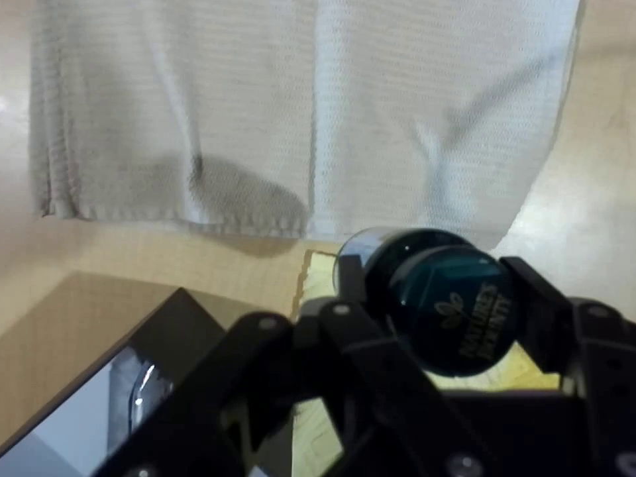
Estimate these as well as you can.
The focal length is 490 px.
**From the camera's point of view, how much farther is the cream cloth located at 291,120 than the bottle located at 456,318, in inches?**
approximately 7.4 inches

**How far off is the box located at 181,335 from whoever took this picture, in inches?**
approximately 13.5 inches

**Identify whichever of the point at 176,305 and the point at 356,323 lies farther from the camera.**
the point at 176,305

